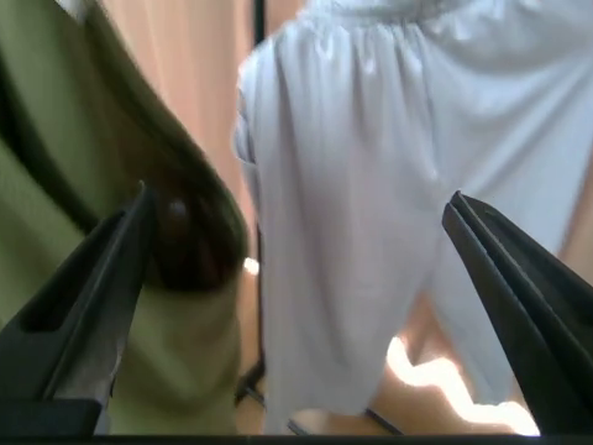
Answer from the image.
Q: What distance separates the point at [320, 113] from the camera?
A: Approximately 390 mm.
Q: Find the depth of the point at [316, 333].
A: 644 mm or so.
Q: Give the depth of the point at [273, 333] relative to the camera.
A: It's roughly 606 mm from the lens.
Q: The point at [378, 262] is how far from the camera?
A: Approximately 564 mm.
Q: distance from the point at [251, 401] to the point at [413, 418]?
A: Around 410 mm, point to point.
